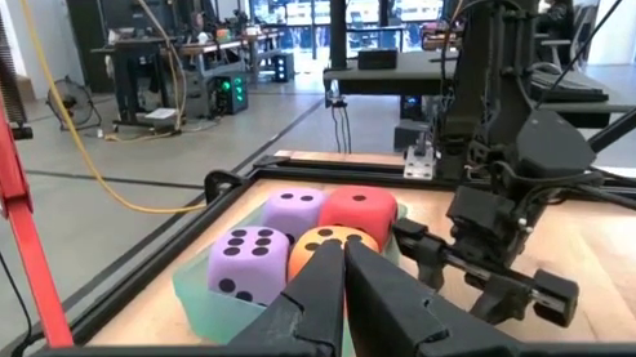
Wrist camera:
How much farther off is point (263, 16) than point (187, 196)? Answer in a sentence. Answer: The difference in camera distance, point (263, 16) minus point (187, 196), is 247 cm.
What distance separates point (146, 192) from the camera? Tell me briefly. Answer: The range from the camera to point (146, 192) is 285 cm.
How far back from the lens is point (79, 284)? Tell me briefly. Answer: The camera sees point (79, 284) at a depth of 190 cm.
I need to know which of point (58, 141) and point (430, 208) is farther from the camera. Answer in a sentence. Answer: Of point (58, 141) and point (430, 208), the more remote from the camera is point (58, 141).
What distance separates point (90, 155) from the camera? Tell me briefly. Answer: Judging by eye, point (90, 155) is 365 cm from the camera.
